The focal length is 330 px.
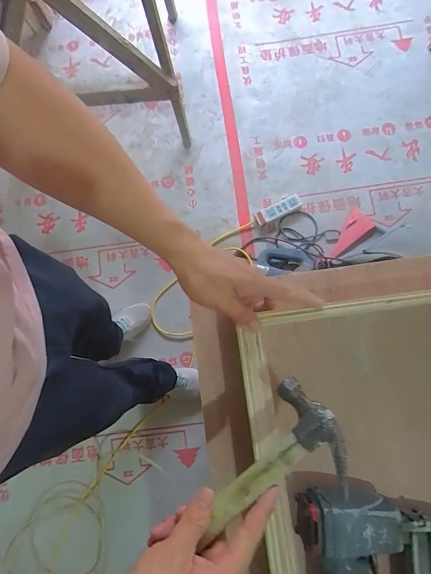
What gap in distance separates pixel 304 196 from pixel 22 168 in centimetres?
114.5

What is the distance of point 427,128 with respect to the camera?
1317mm

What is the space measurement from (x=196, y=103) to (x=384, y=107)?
0.769 meters

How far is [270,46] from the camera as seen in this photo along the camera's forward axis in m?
1.426

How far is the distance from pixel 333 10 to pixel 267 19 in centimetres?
28.3

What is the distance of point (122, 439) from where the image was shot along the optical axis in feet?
3.795

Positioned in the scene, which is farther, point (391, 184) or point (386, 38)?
point (386, 38)

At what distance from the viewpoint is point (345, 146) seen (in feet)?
4.377

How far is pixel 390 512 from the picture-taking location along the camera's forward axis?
0.366 metres

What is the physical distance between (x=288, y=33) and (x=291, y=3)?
0.146m

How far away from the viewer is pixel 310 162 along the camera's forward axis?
52.12 inches

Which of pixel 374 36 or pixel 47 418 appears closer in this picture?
pixel 47 418

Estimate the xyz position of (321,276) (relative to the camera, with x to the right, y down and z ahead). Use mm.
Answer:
(147, -14, 464)

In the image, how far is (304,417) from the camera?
32.9cm

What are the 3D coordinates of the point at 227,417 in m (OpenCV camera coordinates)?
(0.016, 0.170, 0.438)

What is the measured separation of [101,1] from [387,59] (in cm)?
122.3

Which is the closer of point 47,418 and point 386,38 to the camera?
point 47,418

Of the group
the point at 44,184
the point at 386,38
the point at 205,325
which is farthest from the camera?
the point at 386,38

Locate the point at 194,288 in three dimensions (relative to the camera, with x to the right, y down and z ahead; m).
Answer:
(-0.023, 0.002, 0.360)

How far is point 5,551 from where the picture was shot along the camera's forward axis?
3.794 feet

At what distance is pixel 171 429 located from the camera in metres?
1.163

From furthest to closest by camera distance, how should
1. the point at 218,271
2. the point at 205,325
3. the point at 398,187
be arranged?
the point at 398,187 > the point at 205,325 > the point at 218,271

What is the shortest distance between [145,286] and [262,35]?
1195 millimetres
